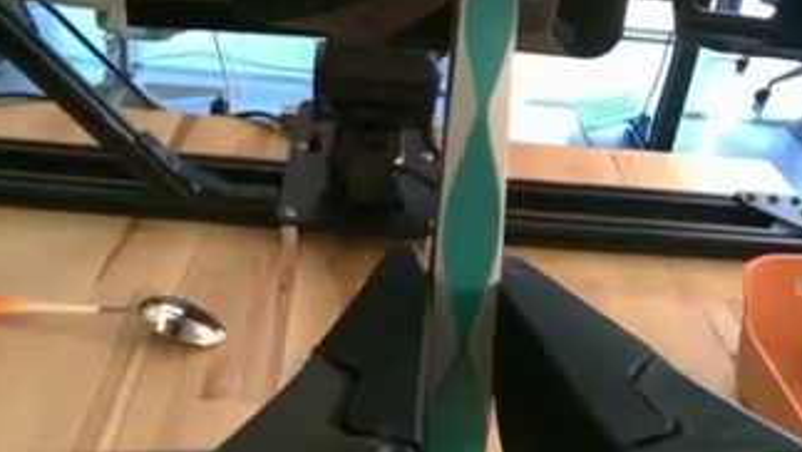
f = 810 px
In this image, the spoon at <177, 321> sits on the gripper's left.
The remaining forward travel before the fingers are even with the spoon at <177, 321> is 326 mm.
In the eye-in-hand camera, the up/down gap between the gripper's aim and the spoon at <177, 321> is 216 mm down.
